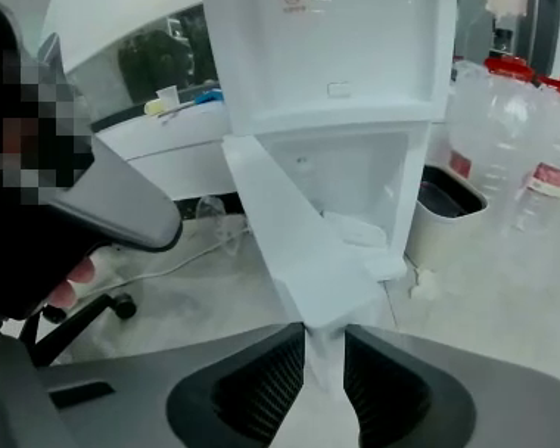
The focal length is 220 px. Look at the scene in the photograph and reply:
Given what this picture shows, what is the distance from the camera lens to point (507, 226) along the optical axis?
18.93 inches

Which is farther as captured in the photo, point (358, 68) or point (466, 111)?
point (466, 111)

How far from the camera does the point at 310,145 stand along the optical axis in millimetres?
382

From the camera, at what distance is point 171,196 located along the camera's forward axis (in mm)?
831

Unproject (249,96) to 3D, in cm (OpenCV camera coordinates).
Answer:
(-4.3, -16.0, 26.4)

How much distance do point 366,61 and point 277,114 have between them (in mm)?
135

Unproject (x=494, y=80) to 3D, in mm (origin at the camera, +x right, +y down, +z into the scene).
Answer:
(473, -339, 306)

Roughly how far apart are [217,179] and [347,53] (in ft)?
2.009

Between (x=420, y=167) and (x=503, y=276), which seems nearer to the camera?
(x=420, y=167)

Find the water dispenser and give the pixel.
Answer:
(324, 42)

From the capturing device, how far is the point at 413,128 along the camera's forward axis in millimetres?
289

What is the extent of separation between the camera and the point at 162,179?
783 mm

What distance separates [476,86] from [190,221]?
3.326 ft

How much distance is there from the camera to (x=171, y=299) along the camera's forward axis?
0.609 meters

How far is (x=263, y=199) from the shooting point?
0.542ft

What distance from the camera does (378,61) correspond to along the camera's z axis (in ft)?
0.754

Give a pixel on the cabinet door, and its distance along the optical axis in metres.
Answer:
[286, 238], 0.138 metres

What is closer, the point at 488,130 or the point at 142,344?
the point at 488,130

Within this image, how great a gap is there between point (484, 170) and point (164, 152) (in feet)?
3.129
